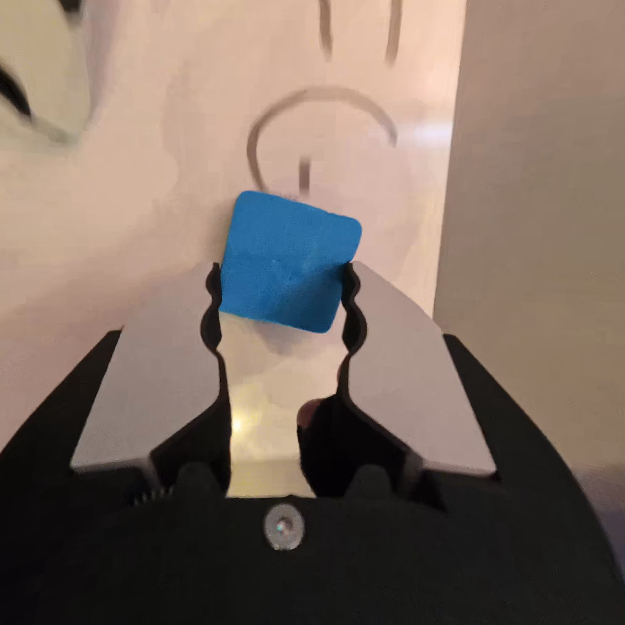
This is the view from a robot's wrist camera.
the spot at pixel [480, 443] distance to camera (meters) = 0.07
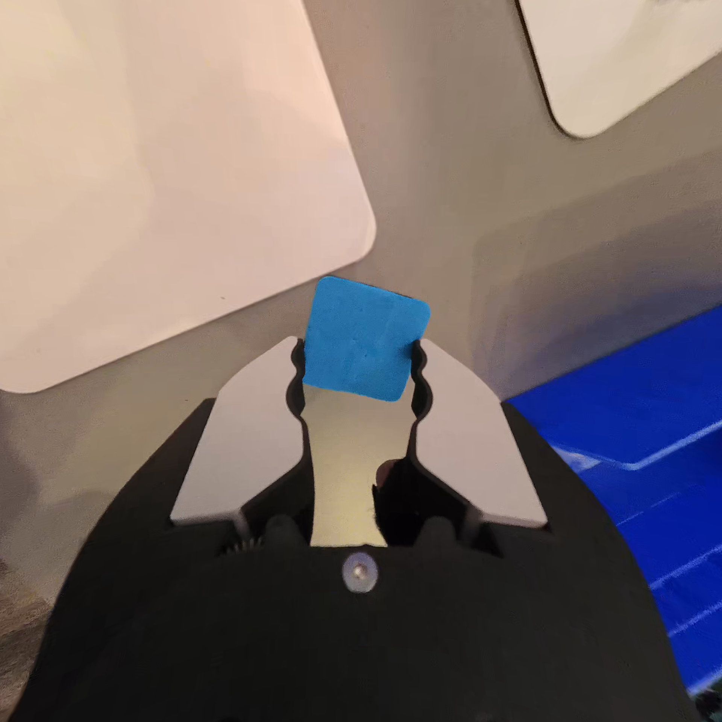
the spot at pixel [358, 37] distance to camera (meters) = 0.16
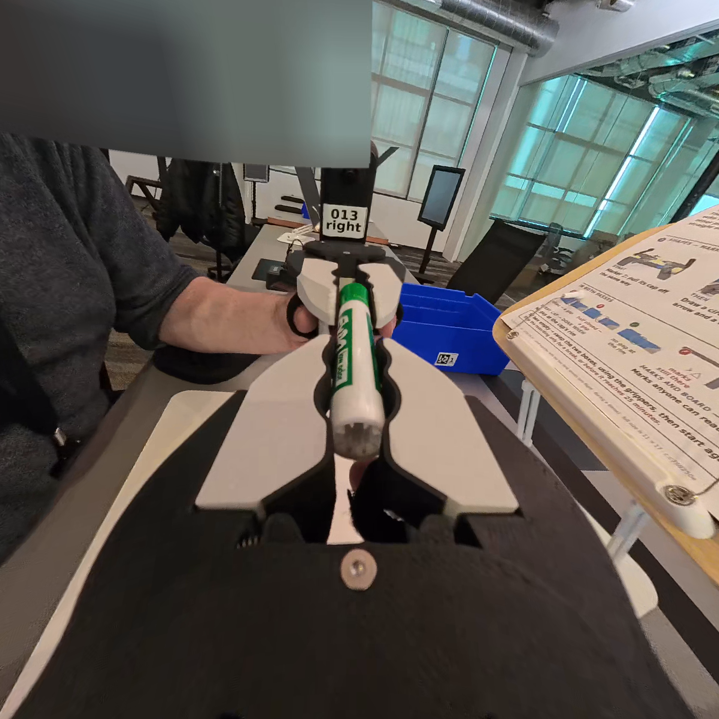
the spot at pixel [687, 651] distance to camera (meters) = 0.27
